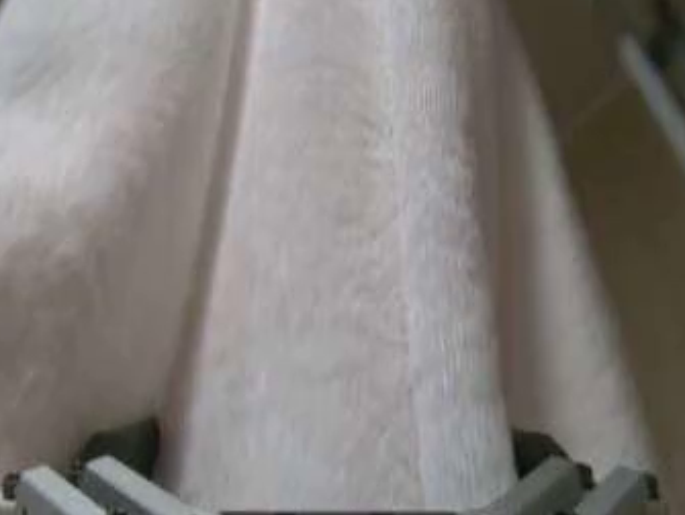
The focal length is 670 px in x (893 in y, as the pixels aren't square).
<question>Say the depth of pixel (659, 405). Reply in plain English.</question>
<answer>89.2 centimetres.</answer>
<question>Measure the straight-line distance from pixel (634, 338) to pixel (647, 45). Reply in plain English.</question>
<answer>Looks like 41.0 centimetres.</answer>
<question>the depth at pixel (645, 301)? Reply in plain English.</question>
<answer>Approximately 95.7 centimetres.</answer>
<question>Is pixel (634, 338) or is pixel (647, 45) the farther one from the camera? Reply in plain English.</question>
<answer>Pixel (634, 338) is the farther one.</answer>
